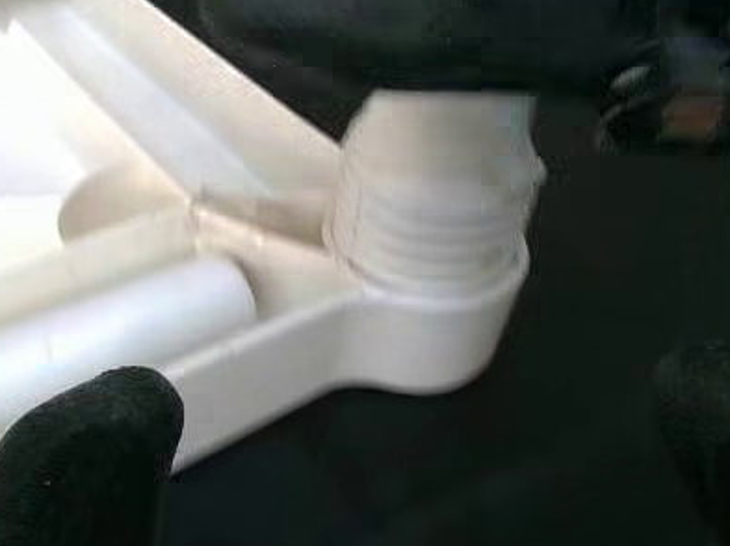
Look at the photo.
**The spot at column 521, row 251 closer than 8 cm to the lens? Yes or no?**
No.

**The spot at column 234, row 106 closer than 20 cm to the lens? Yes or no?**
No.

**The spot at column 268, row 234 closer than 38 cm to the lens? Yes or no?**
Yes.

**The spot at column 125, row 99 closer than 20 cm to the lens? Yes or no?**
No.

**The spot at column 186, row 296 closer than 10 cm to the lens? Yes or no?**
No.

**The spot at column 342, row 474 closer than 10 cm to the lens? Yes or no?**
No.

